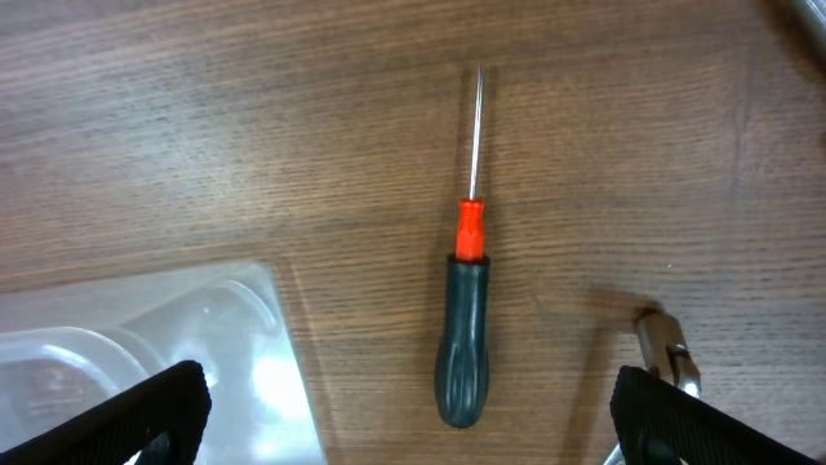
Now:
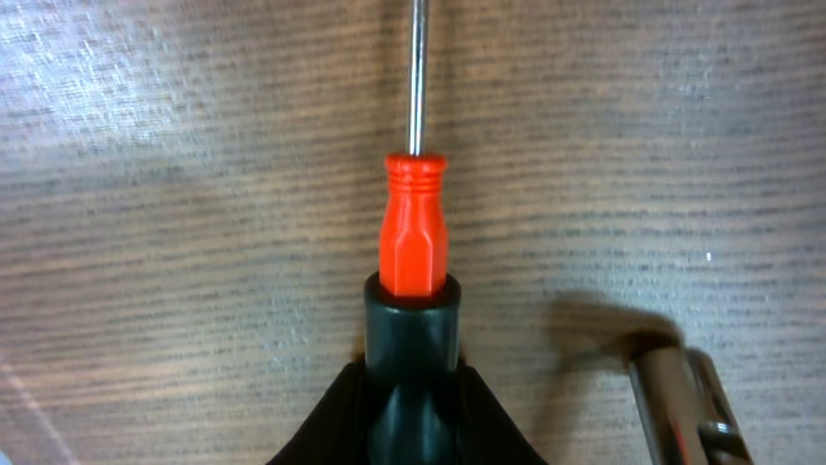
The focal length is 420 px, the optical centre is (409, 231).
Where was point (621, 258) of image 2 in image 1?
[624, 266]
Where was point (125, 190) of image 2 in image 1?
[388, 227]
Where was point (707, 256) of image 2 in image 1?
[669, 266]
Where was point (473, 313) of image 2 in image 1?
[548, 293]
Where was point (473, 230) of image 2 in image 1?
[548, 250]
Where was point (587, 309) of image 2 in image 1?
[608, 293]
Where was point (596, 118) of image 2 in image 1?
[606, 198]
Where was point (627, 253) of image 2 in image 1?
[627, 263]
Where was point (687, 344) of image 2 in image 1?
[665, 313]
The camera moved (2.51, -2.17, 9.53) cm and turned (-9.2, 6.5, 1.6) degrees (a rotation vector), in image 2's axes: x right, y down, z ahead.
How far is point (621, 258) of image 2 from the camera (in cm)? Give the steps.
In image 1: (624, 266)
Lens distortion: small
With the camera's turn undone = (624, 266) rotated by (9.2, -6.5, -1.6) degrees = (567, 193)
Shift in y = 193 − 258 = -65 px
Pixels from centre = 193 − 231 = -38 px
Depth = (focal length × move down − pixels from centre × move ahead) ÷ shift = (420 × (-2.17) − (-38) × 9.53) ÷ (-65) = (-911.4 − (-362.14)) ÷ (-65) = -549.26 ÷ (-65) = 8.5 cm
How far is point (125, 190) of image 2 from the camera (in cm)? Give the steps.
In image 1: (388, 227)
Lens distortion: small
With the camera's turn undone = (388, 227) rotated by (9.2, -6.5, -1.6) degrees = (338, 160)
Shift in x = 338 − 125 = 213 px
Pixels from centre = 338 − 409 = -71 px
Depth = (focal length × move right − pixels from centre × move ahead) ÷ shift = (420 × 2.51 − (-71) × 9.53) ÷ 213 = (1054.2 − (-676.63)) ÷ 213 = 1730.83 ÷ 213 = 8.1 cm
